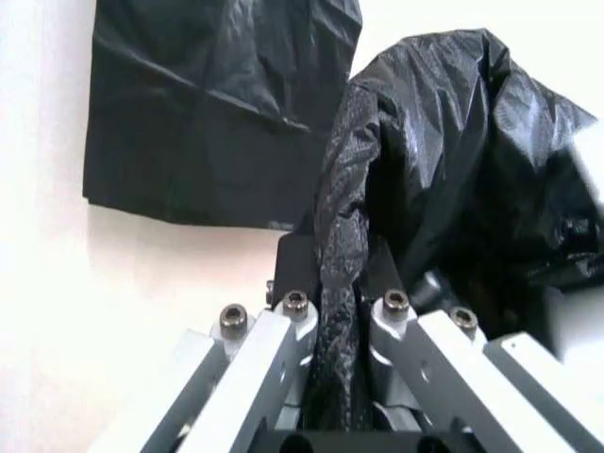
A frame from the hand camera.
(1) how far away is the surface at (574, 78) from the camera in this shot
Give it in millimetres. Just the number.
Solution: 712
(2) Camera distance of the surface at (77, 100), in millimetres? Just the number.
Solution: 317
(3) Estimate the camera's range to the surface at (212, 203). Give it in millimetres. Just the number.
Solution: 375
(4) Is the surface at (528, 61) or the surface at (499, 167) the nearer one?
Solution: surface at (499, 167)
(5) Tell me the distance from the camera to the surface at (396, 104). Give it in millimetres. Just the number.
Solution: 121
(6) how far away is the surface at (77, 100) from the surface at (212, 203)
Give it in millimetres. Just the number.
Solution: 159
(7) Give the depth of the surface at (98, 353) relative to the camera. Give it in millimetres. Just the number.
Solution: 419
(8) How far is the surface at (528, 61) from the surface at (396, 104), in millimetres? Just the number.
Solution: 707
